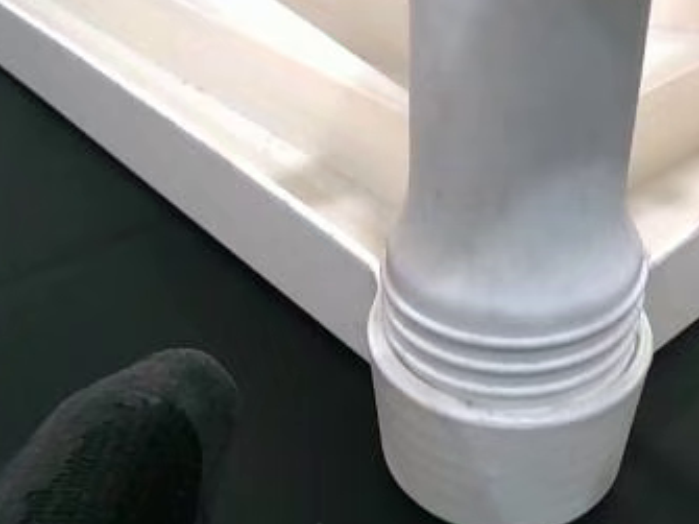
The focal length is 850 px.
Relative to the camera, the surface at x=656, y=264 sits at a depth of 7 in.
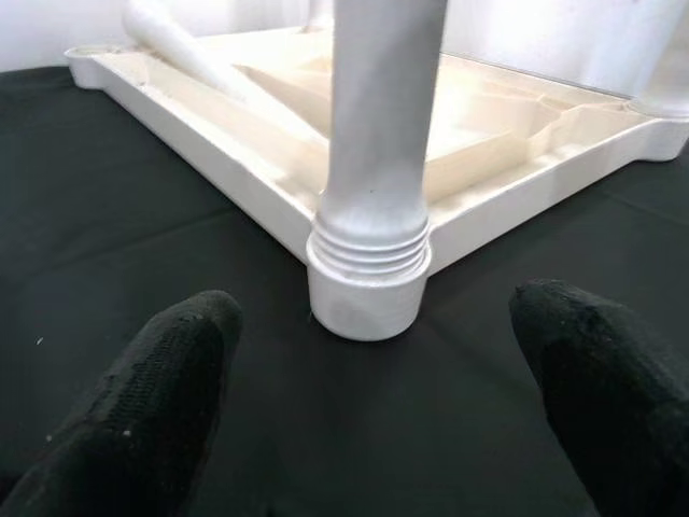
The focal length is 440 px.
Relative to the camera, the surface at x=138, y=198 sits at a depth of 11 in.
